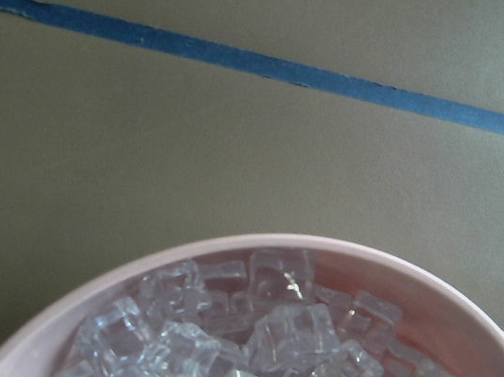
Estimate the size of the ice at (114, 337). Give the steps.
True size ~ 2.6 cm
Edges: (82, 357), (143, 321)
Apparent size = sqrt((143 - 82)**2 + (357 - 321)**2) = 71 px
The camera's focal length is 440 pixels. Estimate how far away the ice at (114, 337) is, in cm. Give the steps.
Depth = focal length * true size / apparent size = 440 * 2.6 / 71 = 16.1 cm
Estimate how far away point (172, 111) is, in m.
0.208
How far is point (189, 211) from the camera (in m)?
0.214
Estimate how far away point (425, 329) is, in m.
0.175
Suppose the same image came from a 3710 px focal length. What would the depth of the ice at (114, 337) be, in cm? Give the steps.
Depth = focal length * true size / apparent size = 3710 * 2.6 / 71 = 135.9 cm
